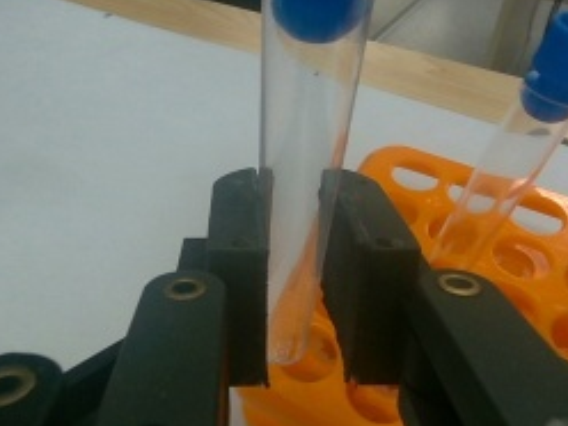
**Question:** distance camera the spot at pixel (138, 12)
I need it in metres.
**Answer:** 0.467 metres

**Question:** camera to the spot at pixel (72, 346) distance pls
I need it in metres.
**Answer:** 0.197 metres

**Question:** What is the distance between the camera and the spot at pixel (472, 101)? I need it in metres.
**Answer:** 0.361 metres

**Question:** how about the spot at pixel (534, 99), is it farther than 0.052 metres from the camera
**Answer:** Yes

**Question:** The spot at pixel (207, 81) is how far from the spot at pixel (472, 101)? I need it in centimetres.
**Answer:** 18.8 centimetres

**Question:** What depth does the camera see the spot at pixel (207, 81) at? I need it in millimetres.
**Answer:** 341 millimetres

